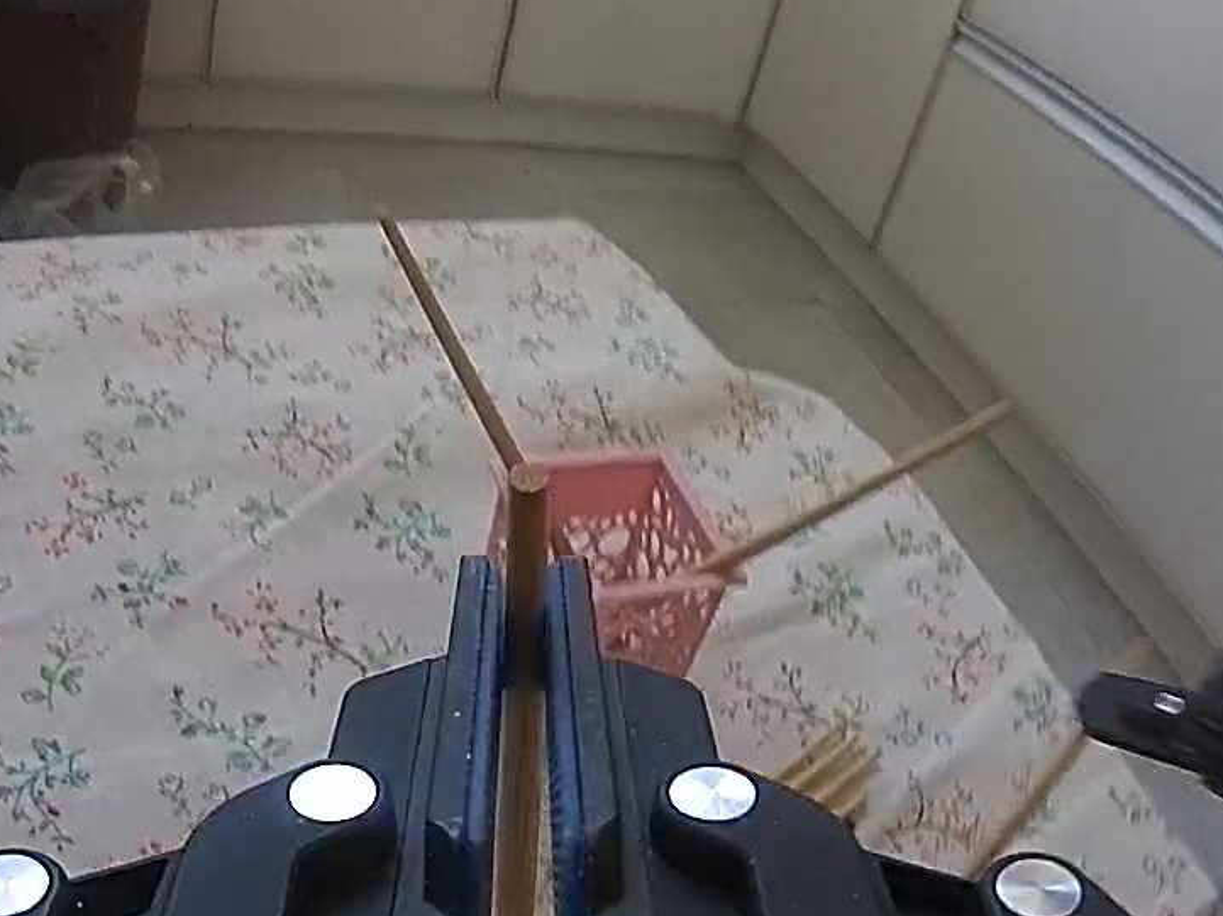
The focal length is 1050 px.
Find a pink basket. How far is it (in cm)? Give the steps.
Pixel: (629, 515)
Edge pixels: (605, 452), (692, 662)
Apparent span = √((692 - 605)² + (662 - 452)²) = 227 px
Actual span ≈ 9.0 cm
Depth = focal length × actual span / apparent span = 1050 × 9.0 / 227 = 41.6 cm
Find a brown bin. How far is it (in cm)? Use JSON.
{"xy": [44, 71], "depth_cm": 96.5}
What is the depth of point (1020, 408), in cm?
105.7
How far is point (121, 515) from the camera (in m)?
0.454
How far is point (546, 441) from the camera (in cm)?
55.8
